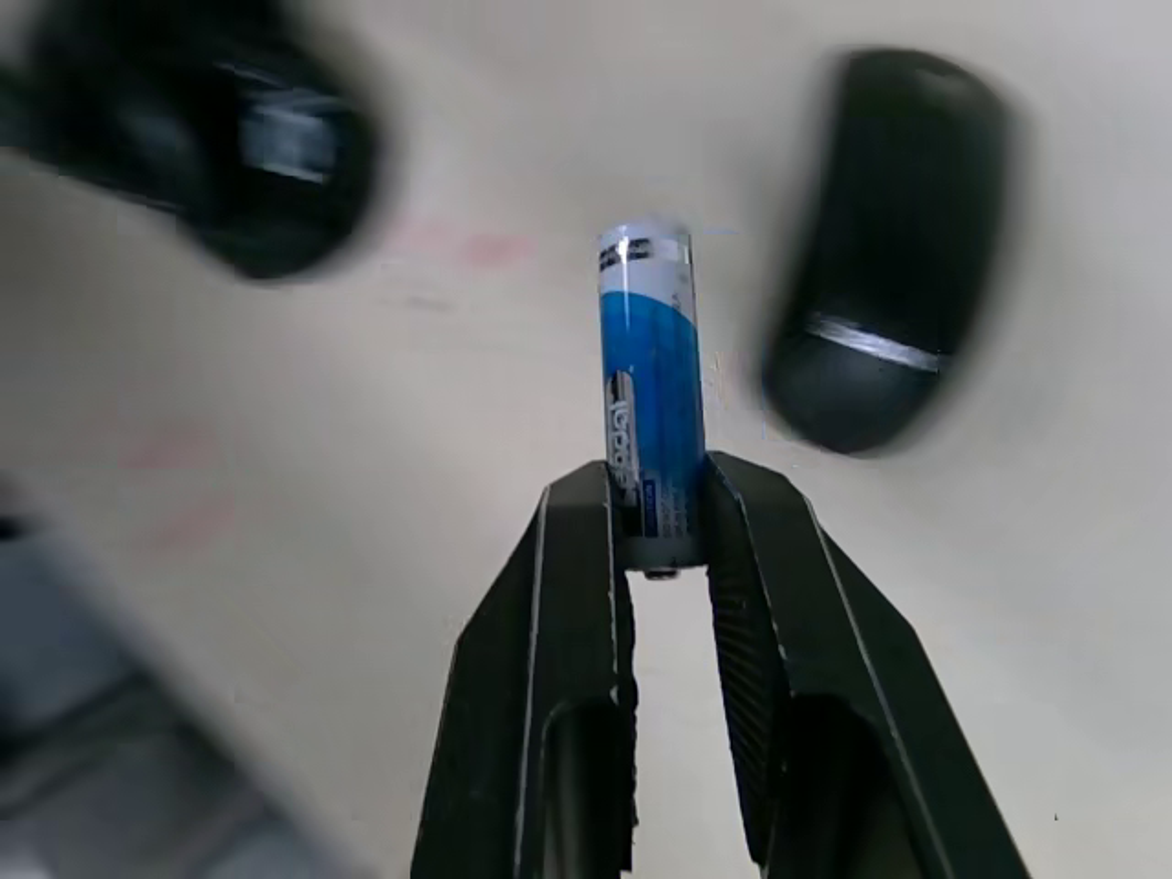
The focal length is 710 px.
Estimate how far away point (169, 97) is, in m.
0.168
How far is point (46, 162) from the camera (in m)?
0.172
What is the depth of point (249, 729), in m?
0.185
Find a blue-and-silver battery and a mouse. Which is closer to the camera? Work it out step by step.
Blue-and-silver battery: at (645, 257), depth ≈ 9.5 cm
Mouse: at (889, 279), depth ≈ 17.4 cm
Compare the depths: 9.5 < 17.4
Closer to the camera: blue-and-silver battery
